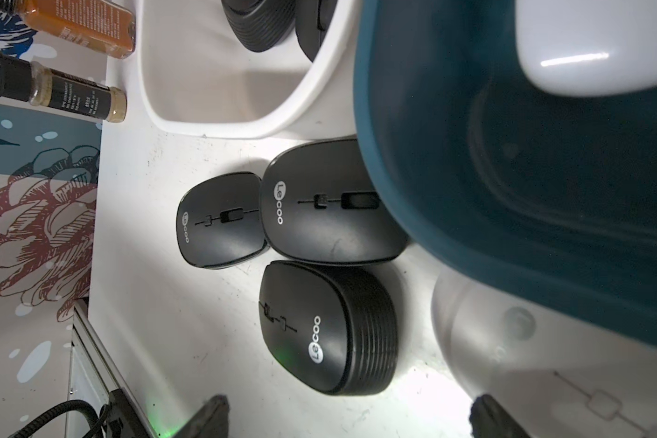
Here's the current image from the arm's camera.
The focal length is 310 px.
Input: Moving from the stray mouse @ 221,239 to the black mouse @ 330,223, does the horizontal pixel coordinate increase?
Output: Yes.
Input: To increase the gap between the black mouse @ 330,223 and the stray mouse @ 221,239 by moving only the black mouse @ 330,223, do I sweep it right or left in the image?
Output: Right.
